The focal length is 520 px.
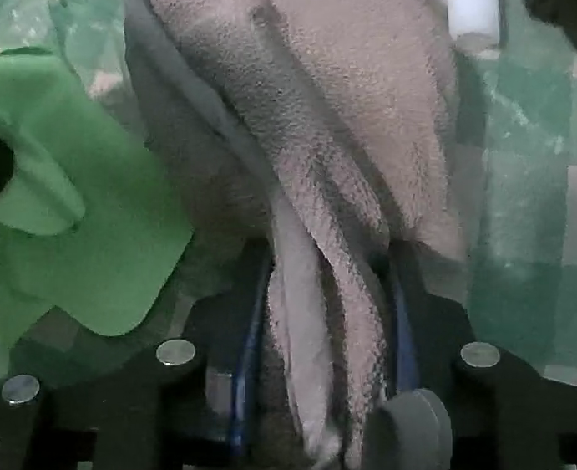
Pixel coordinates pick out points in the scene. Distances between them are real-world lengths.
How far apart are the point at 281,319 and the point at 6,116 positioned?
92mm

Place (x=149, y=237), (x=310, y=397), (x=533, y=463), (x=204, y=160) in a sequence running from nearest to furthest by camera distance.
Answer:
(x=533, y=463) → (x=310, y=397) → (x=204, y=160) → (x=149, y=237)

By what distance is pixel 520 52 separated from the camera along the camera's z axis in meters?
0.163

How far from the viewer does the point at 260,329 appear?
9.5cm

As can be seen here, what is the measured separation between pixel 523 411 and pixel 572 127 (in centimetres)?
12.7

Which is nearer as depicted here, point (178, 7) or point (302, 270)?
point (302, 270)

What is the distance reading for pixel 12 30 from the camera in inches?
7.00

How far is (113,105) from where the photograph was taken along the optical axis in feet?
0.569

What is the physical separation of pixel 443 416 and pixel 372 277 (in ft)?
0.139

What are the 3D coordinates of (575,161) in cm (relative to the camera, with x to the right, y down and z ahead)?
(9.8, -2.2, 15.6)

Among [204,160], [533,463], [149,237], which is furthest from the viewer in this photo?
[149,237]

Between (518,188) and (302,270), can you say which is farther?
(518,188)

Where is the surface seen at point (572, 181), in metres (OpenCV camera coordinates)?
(0.096, -0.015, 0.155)

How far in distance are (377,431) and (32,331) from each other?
12.6cm

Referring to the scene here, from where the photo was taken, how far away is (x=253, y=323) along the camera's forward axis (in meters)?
0.093

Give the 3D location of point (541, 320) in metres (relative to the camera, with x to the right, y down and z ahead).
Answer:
(0.079, 0.030, 0.150)

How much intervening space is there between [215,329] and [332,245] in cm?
2.9

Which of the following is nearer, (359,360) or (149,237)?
(359,360)

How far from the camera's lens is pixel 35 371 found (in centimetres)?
15.8

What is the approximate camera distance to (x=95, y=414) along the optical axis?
2.97 inches

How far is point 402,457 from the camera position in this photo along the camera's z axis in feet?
0.246

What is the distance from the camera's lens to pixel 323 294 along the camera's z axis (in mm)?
102

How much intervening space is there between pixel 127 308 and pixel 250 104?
80 millimetres
